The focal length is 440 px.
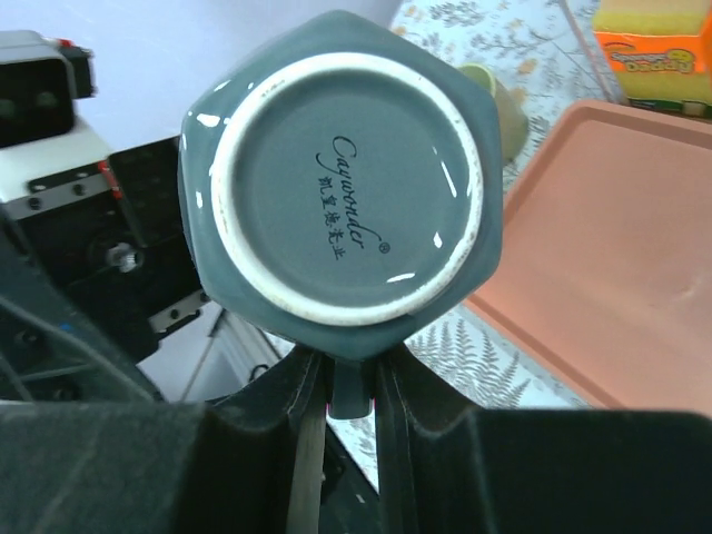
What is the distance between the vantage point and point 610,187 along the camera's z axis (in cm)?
39.0

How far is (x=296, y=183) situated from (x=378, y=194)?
0.55 inches

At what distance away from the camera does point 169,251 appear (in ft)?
0.78

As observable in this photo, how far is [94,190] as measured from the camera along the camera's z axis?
0.673 feet

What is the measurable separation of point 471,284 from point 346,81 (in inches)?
1.61

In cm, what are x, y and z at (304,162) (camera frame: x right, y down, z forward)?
(-0.9, -1.8, 7.3)

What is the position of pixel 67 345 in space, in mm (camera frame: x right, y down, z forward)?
(-114, 29, 170)

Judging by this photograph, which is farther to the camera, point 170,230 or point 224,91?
point 170,230

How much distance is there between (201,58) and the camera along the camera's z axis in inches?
23.66

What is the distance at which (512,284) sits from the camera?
0.43 meters

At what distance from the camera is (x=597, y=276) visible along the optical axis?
0.38 m

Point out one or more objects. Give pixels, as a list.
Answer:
- small green cup (506, 106)

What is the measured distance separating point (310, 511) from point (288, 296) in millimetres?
36

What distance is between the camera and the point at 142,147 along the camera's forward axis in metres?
0.22

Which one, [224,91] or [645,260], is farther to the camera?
[645,260]

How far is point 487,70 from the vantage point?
0.42 m

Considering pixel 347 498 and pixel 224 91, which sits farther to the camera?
pixel 347 498

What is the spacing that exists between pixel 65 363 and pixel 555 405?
38.4 cm
